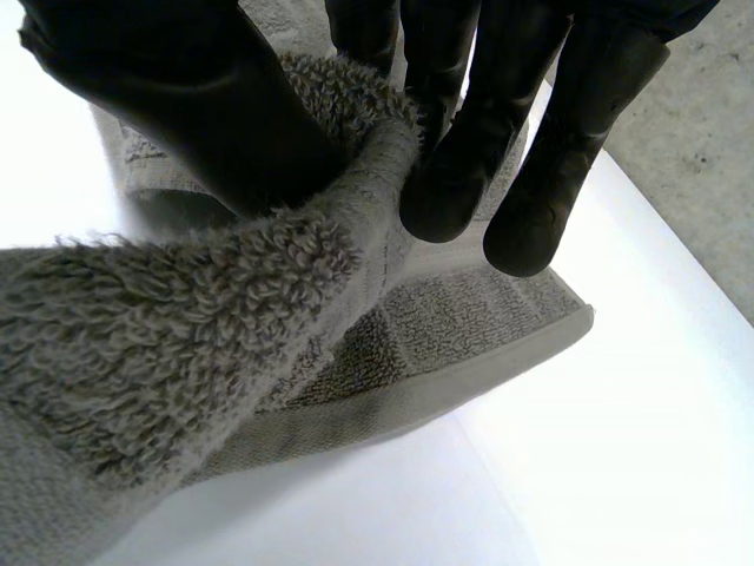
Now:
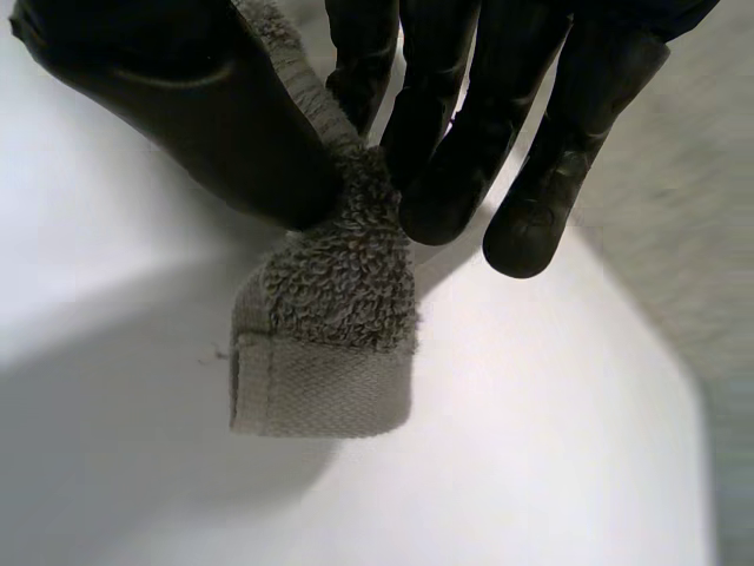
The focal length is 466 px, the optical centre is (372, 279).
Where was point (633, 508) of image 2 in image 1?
out of view
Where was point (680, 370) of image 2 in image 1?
out of view
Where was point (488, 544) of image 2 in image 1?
out of view
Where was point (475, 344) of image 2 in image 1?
[642, 434]
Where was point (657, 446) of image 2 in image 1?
out of view
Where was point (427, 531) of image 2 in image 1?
out of view
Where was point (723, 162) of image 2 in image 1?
out of view
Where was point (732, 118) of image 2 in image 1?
out of view
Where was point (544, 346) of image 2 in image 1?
[716, 442]
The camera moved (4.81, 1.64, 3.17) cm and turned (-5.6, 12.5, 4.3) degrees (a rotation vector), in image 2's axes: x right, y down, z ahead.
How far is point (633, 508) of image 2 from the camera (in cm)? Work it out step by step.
In image 1: out of view, so can't triangulate
Depth ~ 36.0 cm
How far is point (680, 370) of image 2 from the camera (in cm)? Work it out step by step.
In image 1: out of view, so can't triangulate
Depth ~ 60.0 cm
